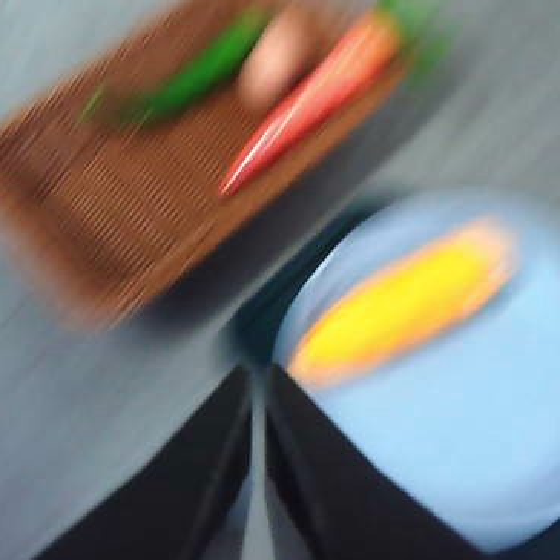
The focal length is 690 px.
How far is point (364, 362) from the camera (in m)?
0.427
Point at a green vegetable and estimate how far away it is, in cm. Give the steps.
Location: (220, 60)
Opposite edges: (130, 123), (269, 19)
Span in pixels = √((269 - 130)² + (123 - 19)²) = 174 px
True span ≈ 14.4 cm
Distance from the camera = focal length × true span / span in pixels = 690 × 14.4 / 174 = 57.1 cm
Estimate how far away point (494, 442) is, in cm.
39.9
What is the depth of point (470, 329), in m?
0.441
